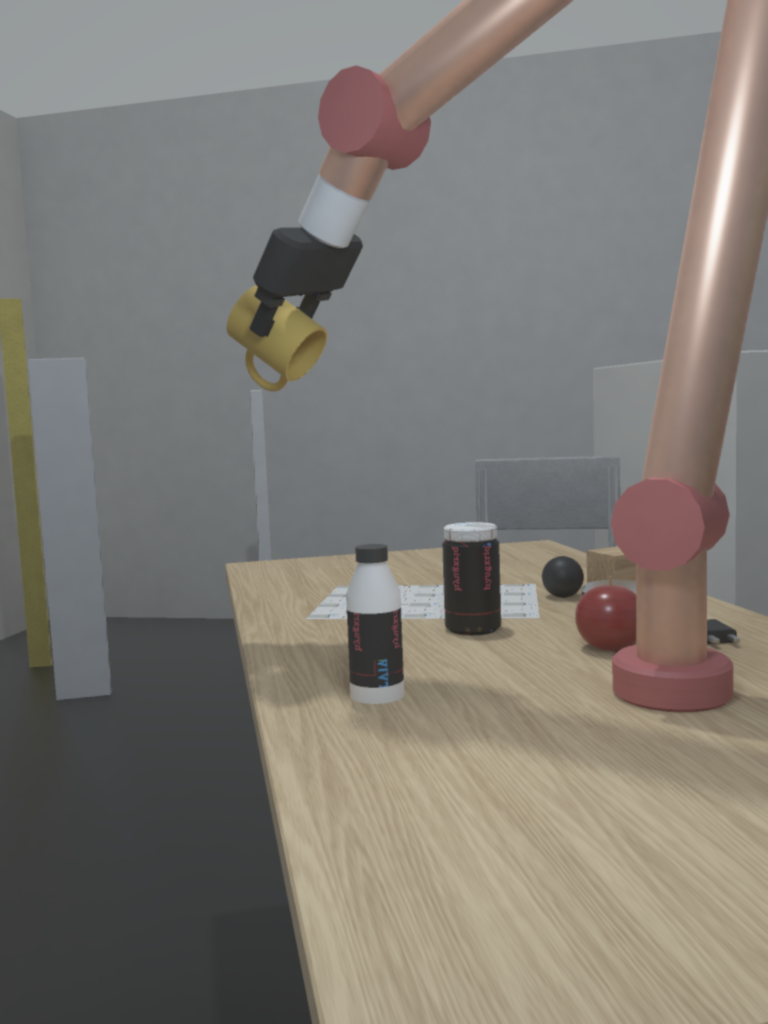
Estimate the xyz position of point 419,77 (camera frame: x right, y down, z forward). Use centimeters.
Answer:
(3.3, -40.4, 83.1)

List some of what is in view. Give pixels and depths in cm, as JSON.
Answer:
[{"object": "mug", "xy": [277, 340], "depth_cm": 97.3}, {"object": "jar", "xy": [471, 578], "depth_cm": 102.3}]

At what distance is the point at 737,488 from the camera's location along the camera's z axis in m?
2.200

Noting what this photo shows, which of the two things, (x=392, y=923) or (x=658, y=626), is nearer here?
(x=392, y=923)

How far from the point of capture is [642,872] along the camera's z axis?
0.505 meters

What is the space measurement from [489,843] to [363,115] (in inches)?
26.00

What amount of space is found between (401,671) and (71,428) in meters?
2.643

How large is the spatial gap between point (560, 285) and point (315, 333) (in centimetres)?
314.1

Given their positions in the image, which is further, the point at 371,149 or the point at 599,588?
the point at 599,588

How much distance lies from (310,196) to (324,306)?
331.9cm

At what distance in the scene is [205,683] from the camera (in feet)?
11.165

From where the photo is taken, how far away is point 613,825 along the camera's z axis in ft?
1.843

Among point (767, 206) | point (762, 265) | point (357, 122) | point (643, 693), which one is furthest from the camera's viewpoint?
point (762, 265)

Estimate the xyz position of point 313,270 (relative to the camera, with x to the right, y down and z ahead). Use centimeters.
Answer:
(-7.4, -25.5, 94.4)

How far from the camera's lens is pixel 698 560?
0.764 metres

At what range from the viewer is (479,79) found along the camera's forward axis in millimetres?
3906

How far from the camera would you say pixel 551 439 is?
4027 millimetres

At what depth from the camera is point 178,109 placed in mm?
4210
